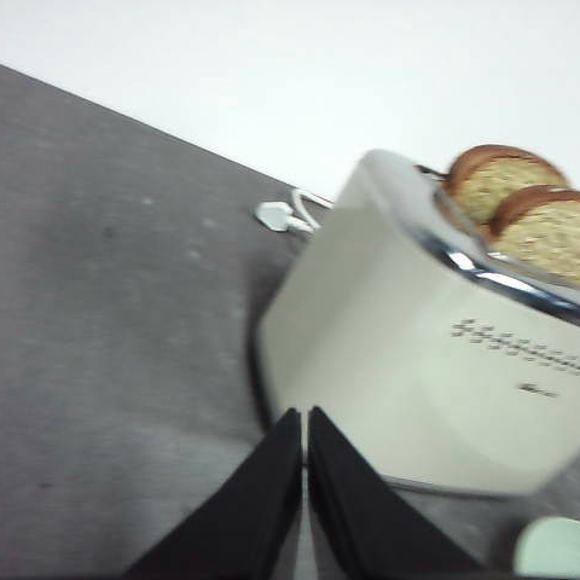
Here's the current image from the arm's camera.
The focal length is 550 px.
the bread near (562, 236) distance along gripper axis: 8.7 in
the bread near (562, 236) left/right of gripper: right
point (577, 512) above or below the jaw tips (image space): below
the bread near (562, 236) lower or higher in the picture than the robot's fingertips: higher
